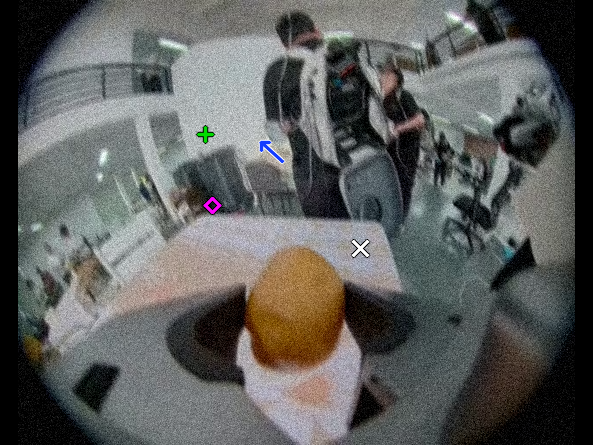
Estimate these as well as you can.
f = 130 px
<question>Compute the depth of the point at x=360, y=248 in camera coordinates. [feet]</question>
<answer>Approximately 0.8 feet.</answer>
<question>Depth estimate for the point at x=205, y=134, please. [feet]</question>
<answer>6.6 feet, roughly.</answer>
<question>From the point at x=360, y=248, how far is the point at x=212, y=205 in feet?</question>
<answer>Straight line: 7.8 feet.</answer>
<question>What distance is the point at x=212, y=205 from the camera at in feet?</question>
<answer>That's 6.6 feet.</answer>
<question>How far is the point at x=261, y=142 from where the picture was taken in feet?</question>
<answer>Around 6.6 feet.</answer>
